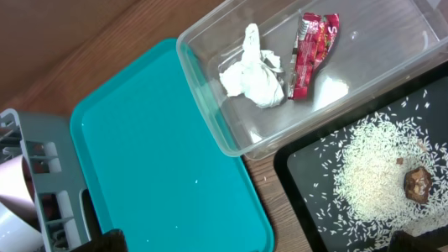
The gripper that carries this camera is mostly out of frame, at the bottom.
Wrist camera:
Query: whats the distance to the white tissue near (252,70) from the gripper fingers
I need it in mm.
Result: My estimate: 327 mm.
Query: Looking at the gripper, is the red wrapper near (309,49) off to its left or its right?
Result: Hmm, right.
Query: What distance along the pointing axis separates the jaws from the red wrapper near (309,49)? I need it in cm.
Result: 32.6 cm in the pointing direction.
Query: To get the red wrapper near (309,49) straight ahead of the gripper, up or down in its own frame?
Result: Move up.
